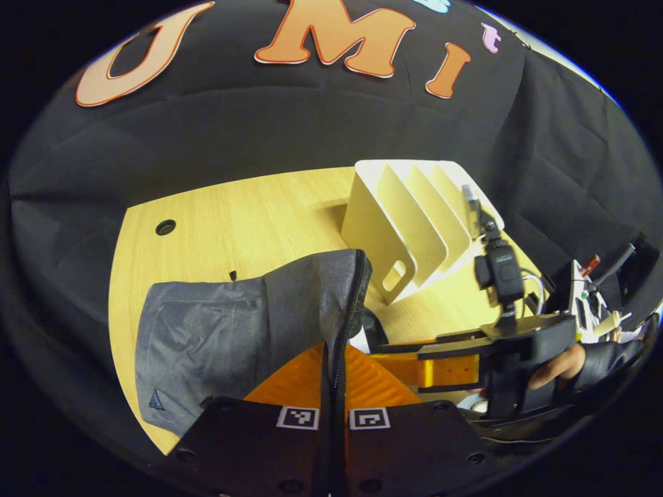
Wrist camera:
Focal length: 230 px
The estimated depth of the point at (261, 312) from the camera is 29.3 cm.
Seen from the camera, the point at (183, 285) lies at a depth of 30.7 cm.
The range from the camera to the point at (287, 167) is 66.4 cm.
The z-distance from the camera to the point at (281, 118) is 48.8 cm.
